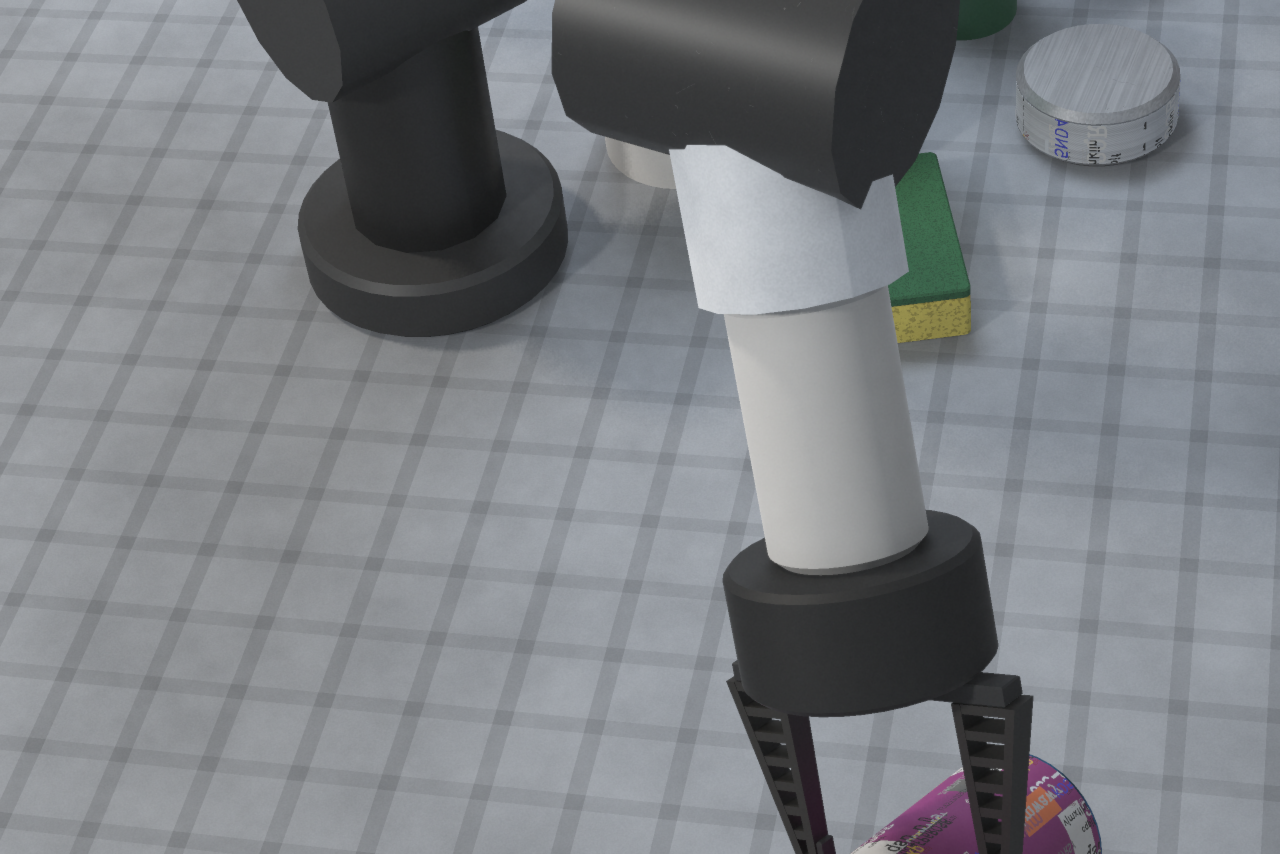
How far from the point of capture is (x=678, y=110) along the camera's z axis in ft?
2.243

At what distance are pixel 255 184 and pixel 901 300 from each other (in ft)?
1.240

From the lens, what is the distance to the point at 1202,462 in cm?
122.8

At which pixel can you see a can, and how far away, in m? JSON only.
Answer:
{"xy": [1097, 95], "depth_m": 1.373}

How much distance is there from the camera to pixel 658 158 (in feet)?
4.575

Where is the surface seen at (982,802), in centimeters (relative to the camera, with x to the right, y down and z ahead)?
(9.5, 10.4, 73.8)

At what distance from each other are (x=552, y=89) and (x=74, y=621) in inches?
17.00

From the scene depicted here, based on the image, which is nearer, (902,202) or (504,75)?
(902,202)

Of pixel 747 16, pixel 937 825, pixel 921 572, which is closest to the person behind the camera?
pixel 747 16

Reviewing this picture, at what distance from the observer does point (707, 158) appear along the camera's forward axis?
0.692 meters

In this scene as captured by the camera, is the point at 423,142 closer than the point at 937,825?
No

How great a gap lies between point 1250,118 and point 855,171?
0.774 m

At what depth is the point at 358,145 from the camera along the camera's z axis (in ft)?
4.253

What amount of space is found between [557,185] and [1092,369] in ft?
0.953

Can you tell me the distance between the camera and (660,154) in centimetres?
139.2

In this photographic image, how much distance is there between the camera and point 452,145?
4.253 ft

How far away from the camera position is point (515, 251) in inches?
52.31

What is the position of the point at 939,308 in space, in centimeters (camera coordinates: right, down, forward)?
(14.5, -5.7, 128.9)
